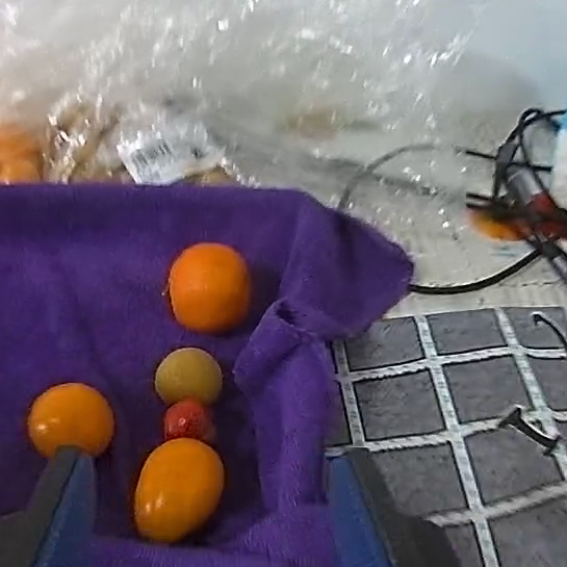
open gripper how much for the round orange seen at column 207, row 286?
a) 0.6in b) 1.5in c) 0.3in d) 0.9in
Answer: b)
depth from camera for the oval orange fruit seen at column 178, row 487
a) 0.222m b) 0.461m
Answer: a)
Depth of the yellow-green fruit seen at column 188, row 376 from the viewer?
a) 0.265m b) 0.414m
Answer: a)
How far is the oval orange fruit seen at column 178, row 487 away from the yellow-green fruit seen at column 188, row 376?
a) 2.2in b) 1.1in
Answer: a)
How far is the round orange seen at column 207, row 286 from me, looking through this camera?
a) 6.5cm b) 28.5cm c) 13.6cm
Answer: b)
